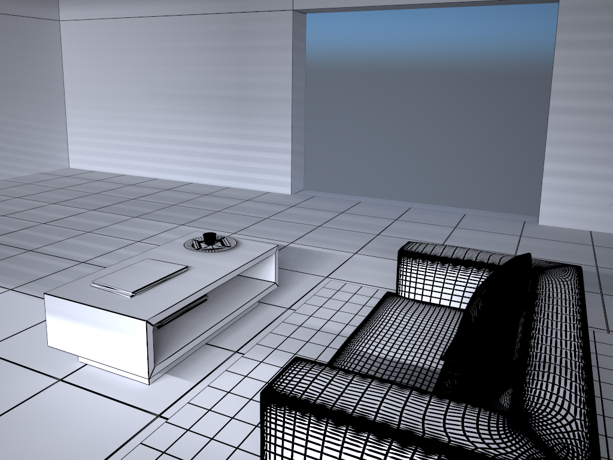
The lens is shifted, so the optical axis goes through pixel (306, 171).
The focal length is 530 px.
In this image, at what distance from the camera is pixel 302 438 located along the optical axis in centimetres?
149

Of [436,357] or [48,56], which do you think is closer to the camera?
[436,357]

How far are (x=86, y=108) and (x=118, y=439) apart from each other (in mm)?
6617

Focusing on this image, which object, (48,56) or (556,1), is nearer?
(556,1)

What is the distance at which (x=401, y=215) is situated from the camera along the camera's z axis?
5670 mm

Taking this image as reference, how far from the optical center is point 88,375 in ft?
8.42

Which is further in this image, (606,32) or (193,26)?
(193,26)

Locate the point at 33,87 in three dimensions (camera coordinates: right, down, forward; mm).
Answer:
(-3914, -1199, 7574)

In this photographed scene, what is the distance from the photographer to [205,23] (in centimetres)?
676

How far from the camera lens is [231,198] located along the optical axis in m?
6.33

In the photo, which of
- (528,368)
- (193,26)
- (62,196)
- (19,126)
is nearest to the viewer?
(528,368)

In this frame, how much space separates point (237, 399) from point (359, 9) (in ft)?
15.7

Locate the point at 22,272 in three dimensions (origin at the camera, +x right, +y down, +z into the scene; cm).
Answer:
(-209, 74, 389)

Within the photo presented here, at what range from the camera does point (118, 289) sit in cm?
258

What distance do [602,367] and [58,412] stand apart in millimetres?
2625

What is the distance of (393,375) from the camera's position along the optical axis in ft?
6.77

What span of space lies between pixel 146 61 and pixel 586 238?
5755 mm

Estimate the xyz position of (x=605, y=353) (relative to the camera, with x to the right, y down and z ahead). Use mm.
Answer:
(1613, 980, 2847)

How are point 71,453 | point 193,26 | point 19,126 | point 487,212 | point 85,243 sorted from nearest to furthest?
point 71,453 < point 85,243 < point 487,212 < point 193,26 < point 19,126

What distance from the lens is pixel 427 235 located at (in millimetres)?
4944

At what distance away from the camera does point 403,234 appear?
4.97 metres

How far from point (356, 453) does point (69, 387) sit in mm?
1648

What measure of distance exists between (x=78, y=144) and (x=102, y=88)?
1.02 meters
